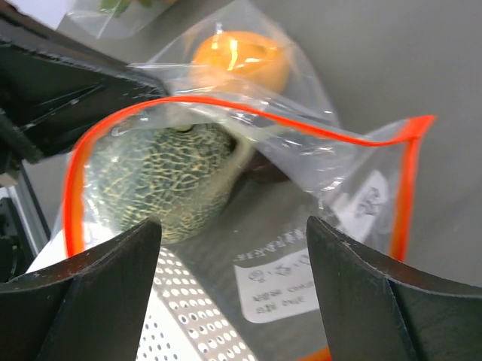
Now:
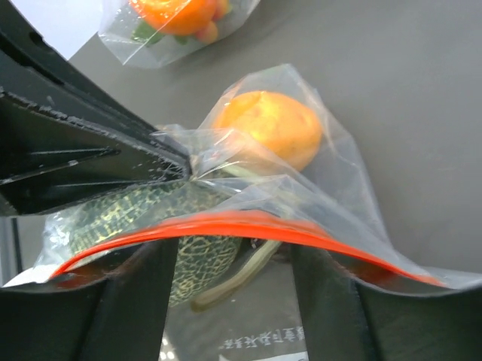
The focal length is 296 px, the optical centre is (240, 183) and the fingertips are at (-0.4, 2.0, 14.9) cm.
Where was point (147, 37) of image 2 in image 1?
[113, 7]
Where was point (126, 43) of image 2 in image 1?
[94, 17]
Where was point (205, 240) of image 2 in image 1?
[193, 175]
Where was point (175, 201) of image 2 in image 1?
[159, 147]
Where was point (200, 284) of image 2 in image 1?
[200, 215]
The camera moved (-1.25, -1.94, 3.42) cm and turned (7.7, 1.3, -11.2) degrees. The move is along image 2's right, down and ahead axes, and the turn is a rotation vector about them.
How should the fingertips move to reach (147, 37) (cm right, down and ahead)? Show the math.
In image 1: (113, 7)
Lens distortion: small
With the camera's turn undone = (113, 7) rotated by (-7.7, -1.3, 11.2) degrees = (145, 36)
Parallax in x = 145 − 147 = -2 px, too small to triangulate
Depth by eye ≈ 27.6 cm
Right of the camera ≈ -8.8 cm
Down from the camera ≈ -13.8 cm
Offset = (right, down, depth) − fingertips = (-8.8, -13.8, 27.6) − (-0.4, 2.0, 14.9) = (-8.4, -15.8, 12.7) cm
Between the fingers? no
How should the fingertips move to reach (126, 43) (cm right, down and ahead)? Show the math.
In image 1: (94, 17)
Lens distortion: small
With the camera's turn undone = (94, 17) rotated by (-7.7, -1.3, 11.2) degrees = (125, 41)
Parallax in y = 41 − 43 = -2 px, too small to triangulate
Depth by eye ≈ 28.4 cm
Right of the camera ≈ -11.1 cm
Down from the camera ≈ -13.5 cm
Offset = (right, down, depth) − fingertips = (-11.1, -13.5, 28.4) − (-0.4, 2.0, 14.9) = (-10.7, -15.5, 13.5) cm
Between the fingers? no
